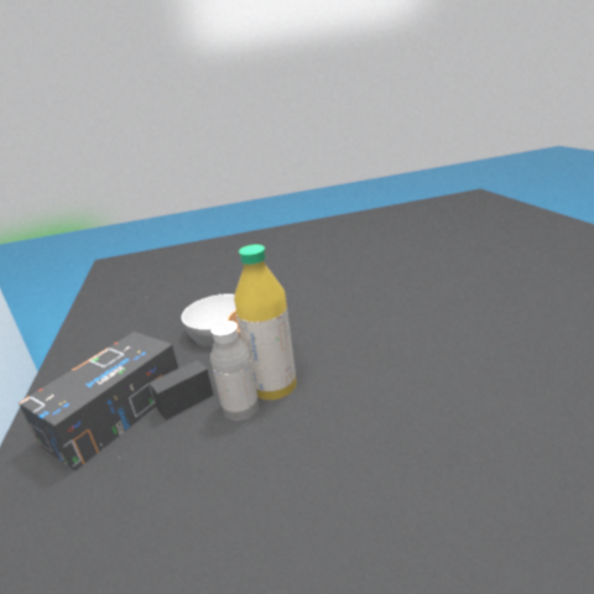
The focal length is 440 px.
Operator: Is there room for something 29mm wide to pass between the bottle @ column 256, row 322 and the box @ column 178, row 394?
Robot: yes
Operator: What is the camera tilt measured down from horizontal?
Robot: 27°
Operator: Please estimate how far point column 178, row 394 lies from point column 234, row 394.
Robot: 85mm
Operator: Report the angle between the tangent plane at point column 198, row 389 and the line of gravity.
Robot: 0°
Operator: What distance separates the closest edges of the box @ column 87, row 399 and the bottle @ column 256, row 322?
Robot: 102mm
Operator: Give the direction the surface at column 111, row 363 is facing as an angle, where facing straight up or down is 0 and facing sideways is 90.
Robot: 0°
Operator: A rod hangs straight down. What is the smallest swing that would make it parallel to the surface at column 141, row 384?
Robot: 0°
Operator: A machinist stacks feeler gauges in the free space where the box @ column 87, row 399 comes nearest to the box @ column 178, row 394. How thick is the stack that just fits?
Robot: 7mm
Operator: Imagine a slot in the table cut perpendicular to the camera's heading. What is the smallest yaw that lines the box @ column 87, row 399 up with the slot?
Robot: 58°
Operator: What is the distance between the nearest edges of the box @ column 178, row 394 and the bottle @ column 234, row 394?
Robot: 27mm
